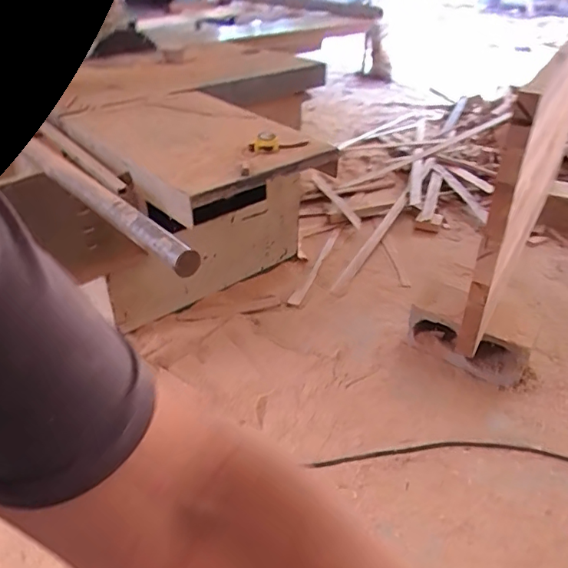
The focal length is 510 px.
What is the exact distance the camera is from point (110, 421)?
190 mm

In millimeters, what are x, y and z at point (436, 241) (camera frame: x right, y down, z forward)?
(840, -235, 2804)

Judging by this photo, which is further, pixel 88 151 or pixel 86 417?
pixel 88 151

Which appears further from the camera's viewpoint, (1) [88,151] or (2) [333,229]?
(2) [333,229]

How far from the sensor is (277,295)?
2179 mm

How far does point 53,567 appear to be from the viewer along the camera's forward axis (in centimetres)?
118.1

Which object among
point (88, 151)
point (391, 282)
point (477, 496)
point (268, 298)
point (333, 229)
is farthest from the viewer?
point (333, 229)

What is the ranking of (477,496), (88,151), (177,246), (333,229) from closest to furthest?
(177,246) → (88,151) → (477,496) → (333,229)

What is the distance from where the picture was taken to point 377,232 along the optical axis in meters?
2.67

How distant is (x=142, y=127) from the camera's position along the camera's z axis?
1.34m

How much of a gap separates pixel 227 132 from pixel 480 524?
119.3cm

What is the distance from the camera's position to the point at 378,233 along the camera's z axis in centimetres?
269.4

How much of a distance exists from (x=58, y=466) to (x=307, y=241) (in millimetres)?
2574

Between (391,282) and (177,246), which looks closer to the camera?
(177,246)

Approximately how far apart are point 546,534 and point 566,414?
438 millimetres

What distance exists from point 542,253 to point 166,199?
223.2 cm

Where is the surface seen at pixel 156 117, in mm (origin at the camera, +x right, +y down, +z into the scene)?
(-346, -452, 1376)

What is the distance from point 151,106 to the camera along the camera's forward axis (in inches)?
55.70

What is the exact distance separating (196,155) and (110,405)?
1124 mm

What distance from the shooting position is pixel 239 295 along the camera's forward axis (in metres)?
2.18

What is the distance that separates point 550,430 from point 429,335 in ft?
1.61

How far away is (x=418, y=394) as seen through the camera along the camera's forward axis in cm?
172.5

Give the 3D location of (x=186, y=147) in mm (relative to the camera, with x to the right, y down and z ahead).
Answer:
(-245, -341, 1272)
